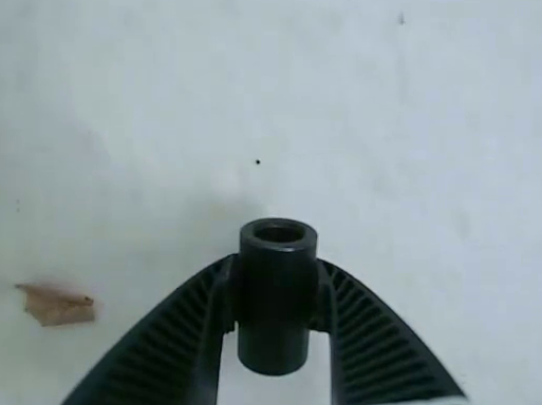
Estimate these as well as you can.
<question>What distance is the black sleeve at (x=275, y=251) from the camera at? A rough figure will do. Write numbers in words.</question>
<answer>five inches</answer>
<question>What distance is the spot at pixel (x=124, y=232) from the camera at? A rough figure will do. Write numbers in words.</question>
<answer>six inches</answer>
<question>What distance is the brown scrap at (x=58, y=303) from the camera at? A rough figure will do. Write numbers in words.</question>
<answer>six inches</answer>
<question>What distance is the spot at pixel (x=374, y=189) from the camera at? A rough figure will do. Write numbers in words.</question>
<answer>six inches</answer>
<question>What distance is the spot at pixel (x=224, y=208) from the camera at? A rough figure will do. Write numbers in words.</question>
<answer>six inches</answer>
